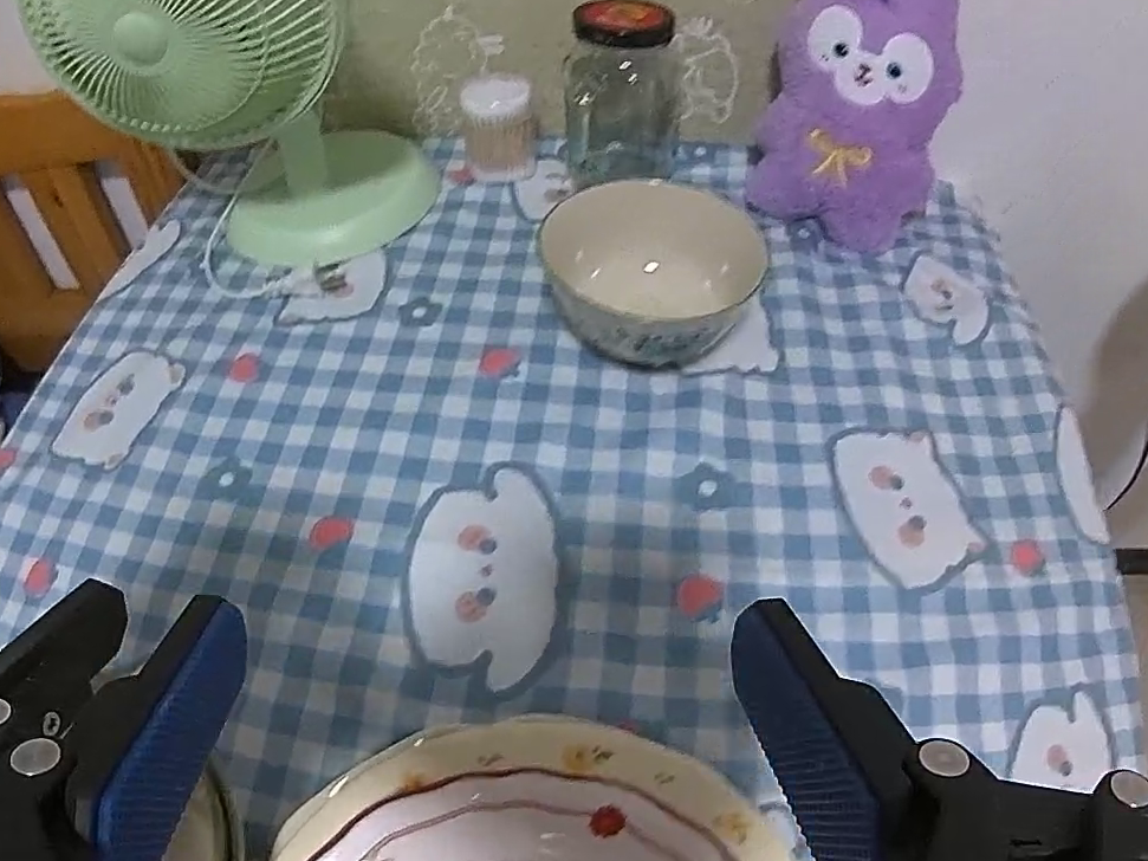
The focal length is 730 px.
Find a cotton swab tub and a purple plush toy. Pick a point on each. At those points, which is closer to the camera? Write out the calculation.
Cotton swab tub: pixel (495, 122), depth: about 51.2 cm
Purple plush toy: pixel (854, 99), depth: about 41.3 cm
Comparison: 41.3 < 51.2
Closer: purple plush toy
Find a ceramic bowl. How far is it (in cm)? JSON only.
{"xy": [653, 269], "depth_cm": 43.2}
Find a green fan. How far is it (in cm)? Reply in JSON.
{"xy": [211, 73], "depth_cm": 35.5}
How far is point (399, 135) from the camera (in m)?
0.62
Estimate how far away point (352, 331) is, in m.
0.46
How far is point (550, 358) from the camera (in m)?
0.43
